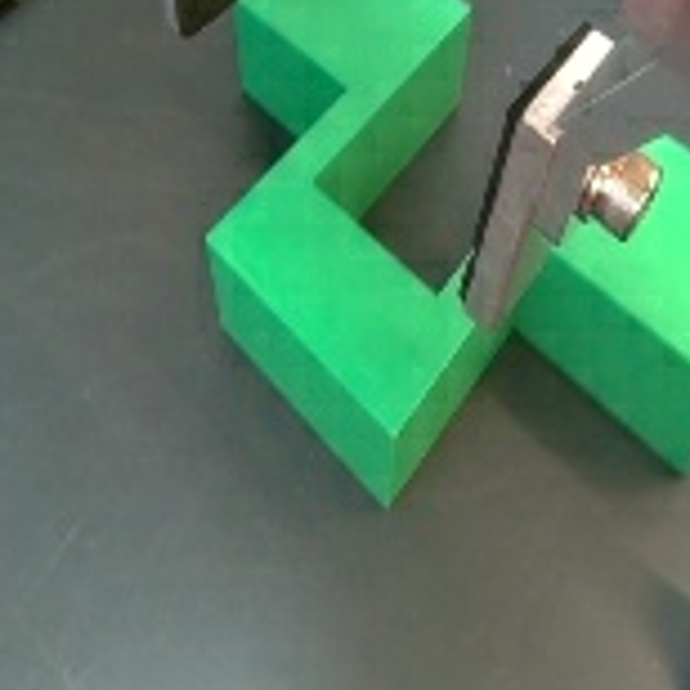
the point at (x=383, y=392) depth:
6.1 inches
the point at (x=217, y=109) distance from lens:
9.2 inches
depth at the point at (x=589, y=60):
4.3 inches
